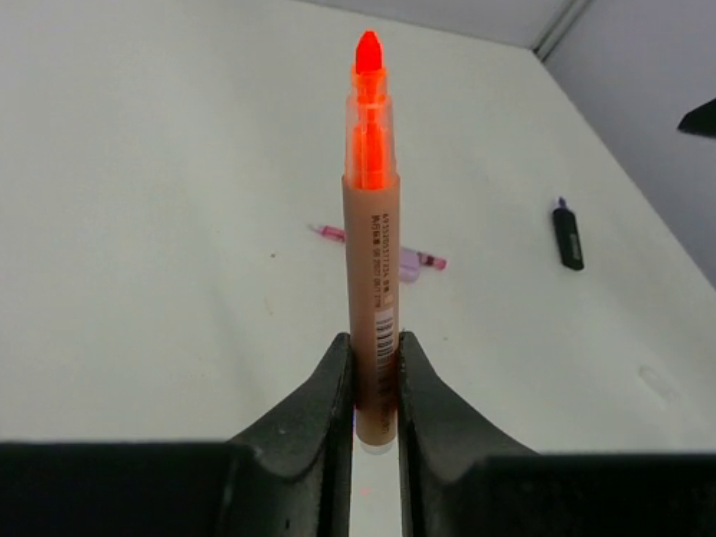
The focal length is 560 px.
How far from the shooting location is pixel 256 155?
18.55 inches

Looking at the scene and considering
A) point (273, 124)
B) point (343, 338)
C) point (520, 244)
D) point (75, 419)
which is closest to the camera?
point (343, 338)

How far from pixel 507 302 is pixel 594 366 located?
98 millimetres

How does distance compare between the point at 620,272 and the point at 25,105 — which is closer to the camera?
the point at 25,105

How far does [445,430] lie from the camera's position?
0.084 m

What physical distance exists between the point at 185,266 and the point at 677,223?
68.8cm

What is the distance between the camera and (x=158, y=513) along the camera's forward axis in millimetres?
33

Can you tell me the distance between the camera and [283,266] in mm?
414

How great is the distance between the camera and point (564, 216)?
0.595 m

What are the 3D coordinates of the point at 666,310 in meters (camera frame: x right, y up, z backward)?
(0.337, -0.046, -0.598)

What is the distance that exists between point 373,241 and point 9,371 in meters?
0.270

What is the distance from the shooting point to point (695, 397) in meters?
0.529

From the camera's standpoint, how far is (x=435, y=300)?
458 millimetres

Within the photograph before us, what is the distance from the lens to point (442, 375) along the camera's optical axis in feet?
1.363

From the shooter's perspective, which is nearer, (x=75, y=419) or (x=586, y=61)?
(x=75, y=419)

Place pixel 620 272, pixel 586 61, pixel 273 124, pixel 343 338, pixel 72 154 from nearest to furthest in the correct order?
1. pixel 343 338
2. pixel 72 154
3. pixel 273 124
4. pixel 620 272
5. pixel 586 61

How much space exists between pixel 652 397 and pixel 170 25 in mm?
563

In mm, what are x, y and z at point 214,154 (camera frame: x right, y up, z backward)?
(-114, 91, -452)

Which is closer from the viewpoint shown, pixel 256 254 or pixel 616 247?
pixel 256 254

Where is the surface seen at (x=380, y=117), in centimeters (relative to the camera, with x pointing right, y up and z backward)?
(0.4, 2.6, -9.7)

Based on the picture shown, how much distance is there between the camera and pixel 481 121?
0.673 metres

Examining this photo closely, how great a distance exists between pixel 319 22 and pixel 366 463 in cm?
50.5

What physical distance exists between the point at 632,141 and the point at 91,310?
2.520 feet
